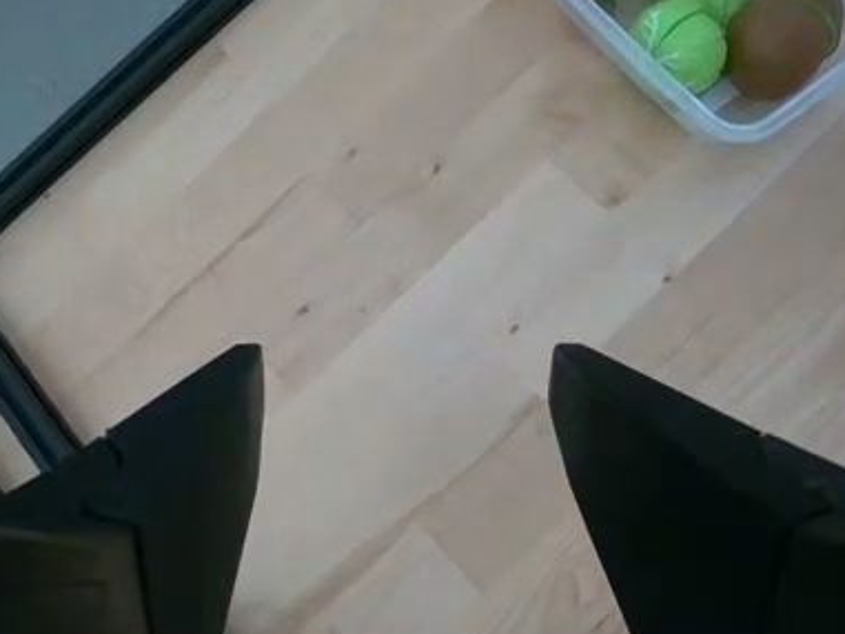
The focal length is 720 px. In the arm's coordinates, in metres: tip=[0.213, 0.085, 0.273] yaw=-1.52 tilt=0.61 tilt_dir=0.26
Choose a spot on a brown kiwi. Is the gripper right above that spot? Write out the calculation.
Brown kiwi: at (781, 32)
Where the gripper would land: (442, 420)
Gap right in the picture ≈ 0.173 m
Gap up in the picture ≈ 0.184 m
Picture right, in the arm's axes = (cos(yaw), sin(yaw)) = (cos(-1.52), sin(-1.52)) = (0.051, -0.999)
Picture up, in the arm's axes = (-sin(yaw), cos(yaw)) = (0.999, 0.051)
Move = gap right × picture right + gap up × picture up = 0.173 × (0.051, -0.999) + 0.184 × (0.999, 0.051) = (0.193, -0.163) m
Goal = tip + move = (0.213, 0.085) + (0.193, -0.163) = (0.406, -0.078) m
Length of the move = √(0.193² + (-0.163)²) = 0.253 m
Lined up (within 0.02 m)? 0.253 ≥ 0.02, so no
